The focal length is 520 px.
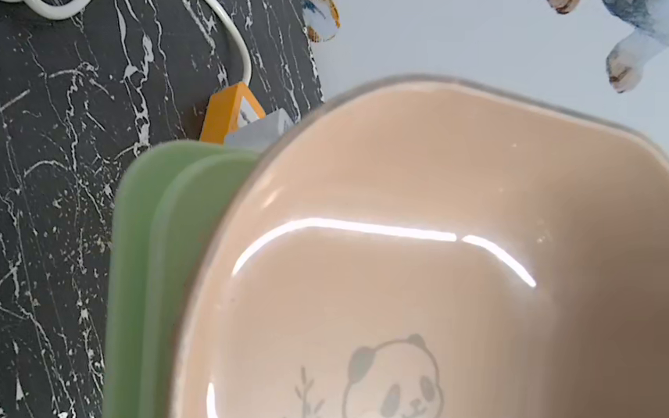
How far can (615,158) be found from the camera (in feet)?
0.527

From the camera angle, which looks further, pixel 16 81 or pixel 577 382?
pixel 16 81

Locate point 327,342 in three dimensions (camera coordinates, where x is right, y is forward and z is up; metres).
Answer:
(-0.003, 0.147, -0.034)

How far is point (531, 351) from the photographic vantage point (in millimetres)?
188

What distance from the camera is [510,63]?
0.726 m

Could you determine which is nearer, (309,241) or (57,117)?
(309,241)

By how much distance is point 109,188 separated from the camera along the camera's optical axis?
329 millimetres

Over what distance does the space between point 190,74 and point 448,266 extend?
34.6 centimetres

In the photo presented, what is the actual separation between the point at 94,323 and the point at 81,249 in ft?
0.142

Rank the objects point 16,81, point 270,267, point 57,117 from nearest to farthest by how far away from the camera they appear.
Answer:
1. point 270,267
2. point 16,81
3. point 57,117

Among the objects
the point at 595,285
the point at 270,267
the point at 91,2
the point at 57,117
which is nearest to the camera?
the point at 270,267

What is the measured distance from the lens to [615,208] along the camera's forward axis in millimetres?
172

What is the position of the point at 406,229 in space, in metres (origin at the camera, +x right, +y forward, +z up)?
(0.017, 0.159, -0.006)

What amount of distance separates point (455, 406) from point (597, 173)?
7.1 cm

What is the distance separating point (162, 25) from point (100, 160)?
152 mm

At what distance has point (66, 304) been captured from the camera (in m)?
0.271

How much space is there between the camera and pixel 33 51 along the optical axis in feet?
0.960

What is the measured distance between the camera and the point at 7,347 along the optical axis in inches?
9.04

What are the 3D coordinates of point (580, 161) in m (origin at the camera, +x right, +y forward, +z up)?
(0.057, 0.160, 0.010)

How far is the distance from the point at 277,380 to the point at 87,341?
0.636ft

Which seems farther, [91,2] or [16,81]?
[91,2]

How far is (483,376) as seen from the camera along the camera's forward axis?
18.1 cm

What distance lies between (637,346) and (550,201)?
0.050m
